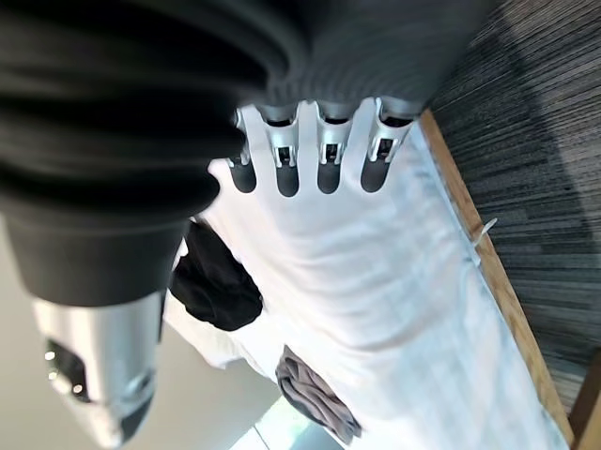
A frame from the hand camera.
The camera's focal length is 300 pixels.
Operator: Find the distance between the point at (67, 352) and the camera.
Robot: 0.066 metres
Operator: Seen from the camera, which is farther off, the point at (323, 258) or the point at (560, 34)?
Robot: The point at (560, 34)
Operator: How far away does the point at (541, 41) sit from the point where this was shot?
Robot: 0.522 metres
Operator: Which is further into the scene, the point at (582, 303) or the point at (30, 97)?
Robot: The point at (582, 303)
